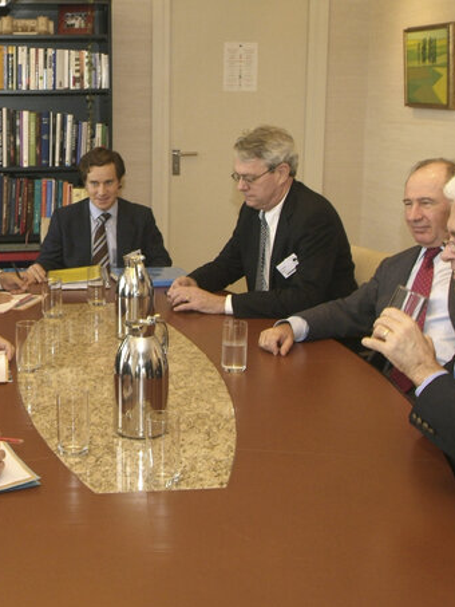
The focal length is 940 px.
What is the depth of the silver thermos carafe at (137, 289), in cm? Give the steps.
Endpoints: (125, 255), (125, 335)
True span ≈ 27.5 cm
Span in pixels = 335 - 255 = 80 px
Distance = focal length · true span / span in pixels = 940 · 27.5 / 80 = 323.1 cm
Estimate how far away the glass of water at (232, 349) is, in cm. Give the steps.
Endpoints: (235, 318), (233, 373)
True span ≈ 16.0 cm
Span in pixels = √((235 - 233)² + (373 - 318)²) = 55 px
Distance = focal length · true span / span in pixels = 940 · 16.0 / 55 = 273.5 cm
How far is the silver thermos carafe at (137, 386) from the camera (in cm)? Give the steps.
Endpoints: (141, 319), (140, 440)
True span ≈ 27.9 cm
Span in pixels = √((141 - 140)² + (440 - 319)²) = 121 px
Distance = focal length · true span / span in pixels = 940 · 27.9 / 121 = 216.7 cm
